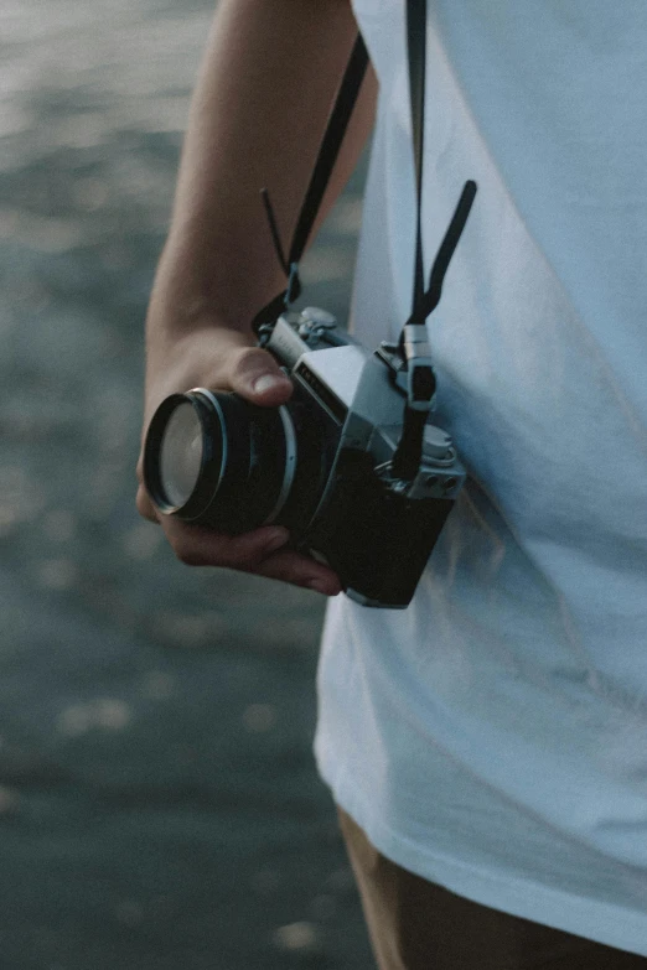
**Question:** how long is the lens front element @ x=181, y=455 actually, not in the image
Use inches. Round it.
**Answer:** Around 2 in.

**Question:** Is the breadth of the camera lens @ x=220, y=460 smaller than 5 in? Write 1 for yes and 0 for no.
**Answer:** 1

